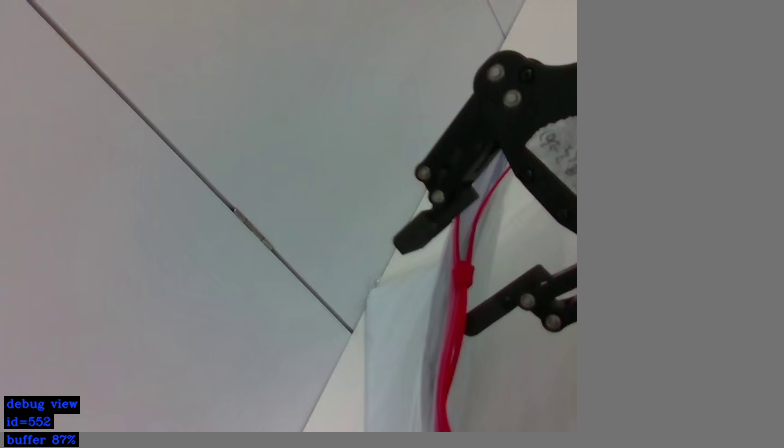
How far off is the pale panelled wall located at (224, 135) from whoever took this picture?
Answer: 38.0 centimeters
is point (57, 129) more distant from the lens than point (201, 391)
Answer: No
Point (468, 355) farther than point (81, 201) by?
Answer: 5.7 centimeters
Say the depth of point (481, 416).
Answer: 34.1 centimeters
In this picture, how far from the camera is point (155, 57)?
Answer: 34.5 centimeters
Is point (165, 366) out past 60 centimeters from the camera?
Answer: No
